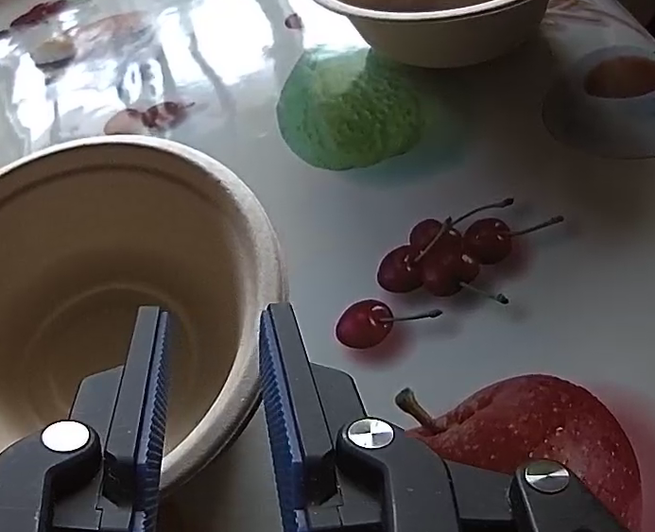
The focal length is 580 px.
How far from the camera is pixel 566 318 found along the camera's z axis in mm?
176

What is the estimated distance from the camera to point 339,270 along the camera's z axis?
0.205m

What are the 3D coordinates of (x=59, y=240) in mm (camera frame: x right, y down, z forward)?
(-93, -7, 188)

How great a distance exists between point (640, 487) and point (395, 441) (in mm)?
107

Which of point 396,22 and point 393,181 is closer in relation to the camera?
point 396,22

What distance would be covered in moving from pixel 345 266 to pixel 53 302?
10.5 cm

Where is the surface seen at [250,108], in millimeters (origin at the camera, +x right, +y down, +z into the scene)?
(-35, -73, 263)

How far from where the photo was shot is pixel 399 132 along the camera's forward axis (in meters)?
0.235

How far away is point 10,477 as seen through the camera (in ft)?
0.218

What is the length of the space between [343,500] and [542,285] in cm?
12.9

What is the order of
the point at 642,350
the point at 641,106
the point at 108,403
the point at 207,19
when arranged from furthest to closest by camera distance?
the point at 207,19 > the point at 641,106 > the point at 642,350 > the point at 108,403

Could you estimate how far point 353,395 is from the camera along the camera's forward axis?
0.317ft

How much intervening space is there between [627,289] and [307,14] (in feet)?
0.723

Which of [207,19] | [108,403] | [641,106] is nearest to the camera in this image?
[108,403]

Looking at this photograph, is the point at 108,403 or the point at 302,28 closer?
the point at 108,403

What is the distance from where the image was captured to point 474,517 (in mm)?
75

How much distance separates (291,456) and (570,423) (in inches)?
4.35

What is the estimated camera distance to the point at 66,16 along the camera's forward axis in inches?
14.04

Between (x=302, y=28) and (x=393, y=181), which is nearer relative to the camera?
(x=393, y=181)

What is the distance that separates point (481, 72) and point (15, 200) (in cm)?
19.9

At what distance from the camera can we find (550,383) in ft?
0.546

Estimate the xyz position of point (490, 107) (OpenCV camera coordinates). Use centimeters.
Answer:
(7.0, -6.3, 23.1)

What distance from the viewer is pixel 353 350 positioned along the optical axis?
0.615ft
